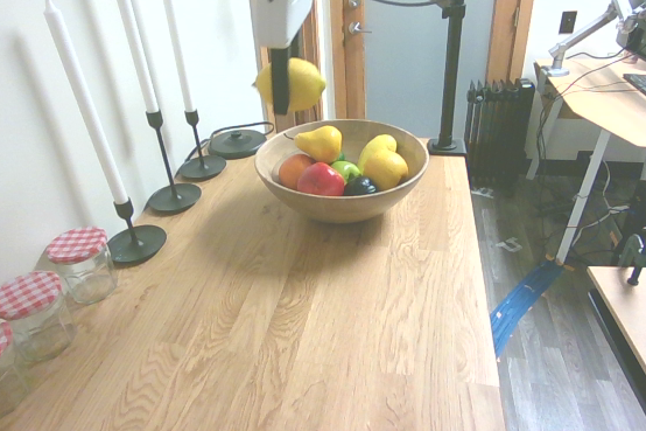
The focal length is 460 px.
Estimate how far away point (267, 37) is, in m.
0.48
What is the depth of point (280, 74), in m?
0.56
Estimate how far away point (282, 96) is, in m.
0.58
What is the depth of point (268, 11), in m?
0.46
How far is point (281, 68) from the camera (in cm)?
55.2
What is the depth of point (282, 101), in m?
0.58
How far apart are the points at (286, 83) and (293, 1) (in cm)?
10.6
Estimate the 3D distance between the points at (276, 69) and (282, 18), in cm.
9.4
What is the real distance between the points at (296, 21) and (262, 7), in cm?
6.3
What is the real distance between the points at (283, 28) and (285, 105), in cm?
13.1
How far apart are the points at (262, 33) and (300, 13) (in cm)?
8.5
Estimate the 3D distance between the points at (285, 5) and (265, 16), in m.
0.02
